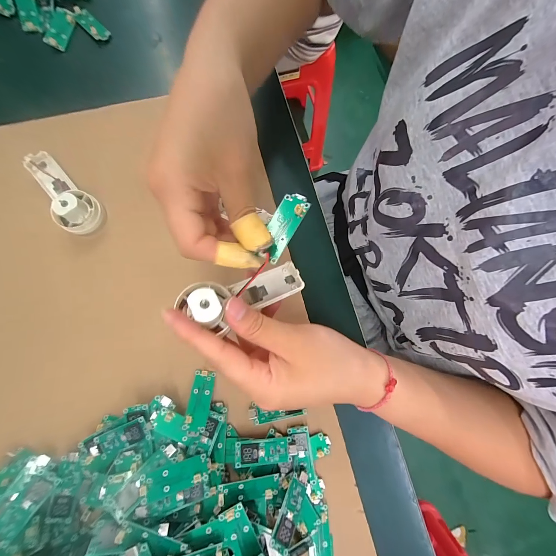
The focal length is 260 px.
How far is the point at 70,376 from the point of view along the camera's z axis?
24.0 cm

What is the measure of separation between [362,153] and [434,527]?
1.09 m

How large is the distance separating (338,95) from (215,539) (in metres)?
1.34

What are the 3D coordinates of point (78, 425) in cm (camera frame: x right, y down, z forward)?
(-17.2, 12.8, 22.6)

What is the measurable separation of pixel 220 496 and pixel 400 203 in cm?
26.3

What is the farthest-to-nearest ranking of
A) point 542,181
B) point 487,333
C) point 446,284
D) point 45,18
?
point 45,18
point 446,284
point 487,333
point 542,181

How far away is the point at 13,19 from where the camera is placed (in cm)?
29.8

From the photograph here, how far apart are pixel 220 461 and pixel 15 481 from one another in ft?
0.53

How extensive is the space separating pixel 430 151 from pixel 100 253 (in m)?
0.30

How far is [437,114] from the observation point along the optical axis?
0.16 meters

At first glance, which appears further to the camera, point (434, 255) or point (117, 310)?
point (117, 310)

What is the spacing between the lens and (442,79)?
0.17 metres

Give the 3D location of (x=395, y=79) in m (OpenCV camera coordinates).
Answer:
(0.096, -0.163, 0.214)

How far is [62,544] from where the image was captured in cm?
20.8

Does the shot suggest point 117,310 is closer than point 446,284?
No

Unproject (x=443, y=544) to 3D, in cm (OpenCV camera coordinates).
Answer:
(47.1, 76.0, 74.4)

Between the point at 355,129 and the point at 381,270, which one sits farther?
the point at 355,129

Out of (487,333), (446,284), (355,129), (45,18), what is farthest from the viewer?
(355,129)

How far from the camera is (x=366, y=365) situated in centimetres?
17.4

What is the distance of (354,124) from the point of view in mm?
1155

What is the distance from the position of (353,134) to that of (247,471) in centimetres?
128.0

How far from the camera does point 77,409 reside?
23.1 cm

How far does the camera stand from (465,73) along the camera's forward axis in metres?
0.15
